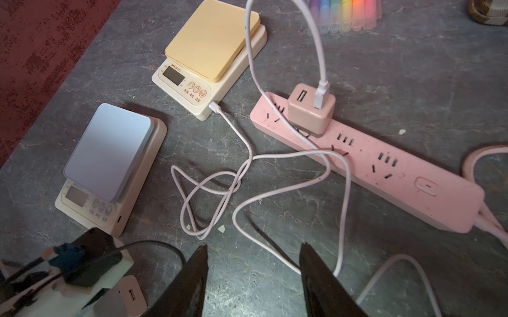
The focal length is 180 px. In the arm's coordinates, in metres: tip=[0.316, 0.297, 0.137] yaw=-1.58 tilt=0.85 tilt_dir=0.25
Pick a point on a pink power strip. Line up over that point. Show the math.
Pink power strip: pixel (384, 170)
Going straight down, the gripper lands at: (281, 240)
Gap right in the picture ≈ 0.107 m
Gap up in the picture ≈ 0.064 m
Picture right, in the arm's axes = (cos(yaw), sin(yaw)) = (cos(-1.58), sin(-1.58)) = (-0.009, -1.000)
Picture up, in the arm's axes = (-sin(yaw), cos(yaw)) = (1.000, -0.009)
Move = gap right × picture right + gap up × picture up = 0.107 × (-0.009, -1.000) + 0.064 × (1.000, -0.009) = (0.063, -0.108) m
New position = tip + move = (0.316, 0.297) + (0.063, -0.108) = (0.379, 0.189) m
Distance to move = √(0.063² + (-0.108)²) = 0.125 m
Lined up before moving (within 0.02 m)? 0.125 ≥ 0.02, so no
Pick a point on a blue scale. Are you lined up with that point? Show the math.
Blue scale: pixel (109, 154)
Going straight down, the gripper lands at: (281, 240)
Gap right in the picture ≈ -0.244 m
Gap up in the picture ≈ 0.106 m
Picture right, in the arm's axes = (cos(yaw), sin(yaw)) = (cos(-1.58), sin(-1.58)) = (-0.009, -1.000)
Picture up, in the arm's axes = (-sin(yaw), cos(yaw)) = (1.000, -0.009)
Move = gap right × picture right + gap up × picture up = -0.244 × (-0.009, -1.000) + 0.106 × (1.000, -0.009) = (0.108, 0.243) m
New position = tip + move = (0.316, 0.297) + (0.108, 0.243) = (0.424, 0.540) m
Distance to move = √(0.108² + 0.243²) = 0.266 m
Lined up (within 0.02 m)? 0.266 ≥ 0.02, so no
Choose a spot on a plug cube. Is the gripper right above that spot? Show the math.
Plug cube: pixel (310, 112)
Going straight down, the gripper lands at: (281, 240)
Gap right in the picture ≈ 0.041 m
Gap up in the picture ≈ 0.107 m
Picture right, in the arm's axes = (cos(yaw), sin(yaw)) = (cos(-1.58), sin(-1.58)) = (-0.009, -1.000)
Picture up, in the arm's axes = (-sin(yaw), cos(yaw)) = (1.000, -0.009)
Move = gap right × picture right + gap up × picture up = 0.041 × (-0.009, -1.000) + 0.107 × (1.000, -0.009) = (0.107, -0.042) m
New position = tip + move = (0.316, 0.297) + (0.107, -0.042) = (0.423, 0.255) m
Distance to move = √(0.107² + (-0.042)²) = 0.115 m
Lined up (within 0.02 m)? 0.115 ≥ 0.02, so no
